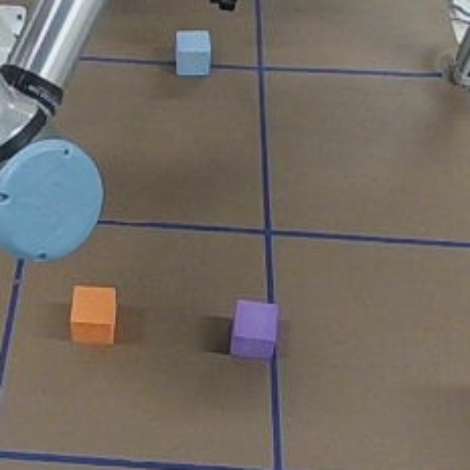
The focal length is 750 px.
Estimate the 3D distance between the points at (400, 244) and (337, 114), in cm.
30.0
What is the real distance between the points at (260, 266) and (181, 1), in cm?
67.7
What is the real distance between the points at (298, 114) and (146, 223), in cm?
38.3
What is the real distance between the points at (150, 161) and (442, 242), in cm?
50.6
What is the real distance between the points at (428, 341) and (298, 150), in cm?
41.1
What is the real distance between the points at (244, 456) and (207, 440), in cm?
5.3
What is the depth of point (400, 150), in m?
1.34
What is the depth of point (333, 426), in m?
1.04
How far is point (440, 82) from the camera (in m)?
1.43
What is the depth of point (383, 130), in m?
1.38
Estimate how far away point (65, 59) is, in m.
0.85
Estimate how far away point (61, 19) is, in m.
0.85
